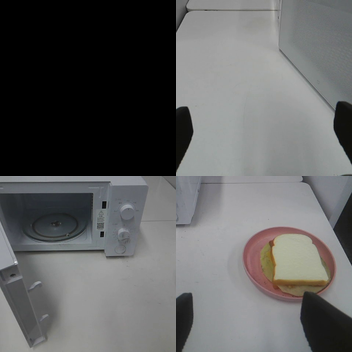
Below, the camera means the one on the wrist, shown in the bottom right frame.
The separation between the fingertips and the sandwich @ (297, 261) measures 0.28 m.
